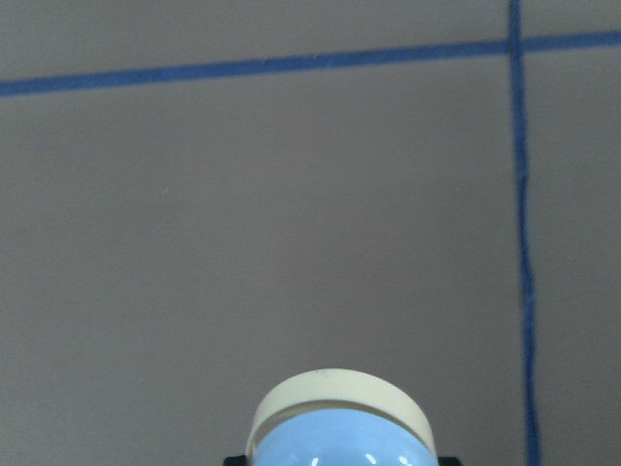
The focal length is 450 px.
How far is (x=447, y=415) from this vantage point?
1.053ft

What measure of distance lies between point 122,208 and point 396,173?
19.4 cm

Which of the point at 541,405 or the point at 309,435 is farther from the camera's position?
the point at 541,405

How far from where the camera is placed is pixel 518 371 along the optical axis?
32.2cm

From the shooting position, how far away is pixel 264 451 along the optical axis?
13.6cm

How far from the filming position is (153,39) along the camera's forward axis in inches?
12.38

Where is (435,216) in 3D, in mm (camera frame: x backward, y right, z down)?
(-319, 88, -14)

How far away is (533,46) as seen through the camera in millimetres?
317

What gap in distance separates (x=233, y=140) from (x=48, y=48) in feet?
0.471

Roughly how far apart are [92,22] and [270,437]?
307mm

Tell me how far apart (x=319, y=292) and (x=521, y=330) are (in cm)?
14.6

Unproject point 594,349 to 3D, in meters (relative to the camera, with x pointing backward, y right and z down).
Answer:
(-0.323, 0.204, 0.081)

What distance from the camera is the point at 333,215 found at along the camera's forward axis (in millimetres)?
318

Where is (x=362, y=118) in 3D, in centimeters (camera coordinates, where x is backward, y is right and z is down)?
(-31.8, 3.6, -8.2)

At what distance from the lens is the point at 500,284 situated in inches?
12.61

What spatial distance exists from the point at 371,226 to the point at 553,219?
0.130 meters

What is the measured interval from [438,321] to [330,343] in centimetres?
7.8

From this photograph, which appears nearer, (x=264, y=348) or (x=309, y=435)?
(x=309, y=435)

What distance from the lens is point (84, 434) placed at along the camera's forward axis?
1.040 ft

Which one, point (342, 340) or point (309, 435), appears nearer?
point (309, 435)

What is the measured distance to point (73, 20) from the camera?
1.026 ft
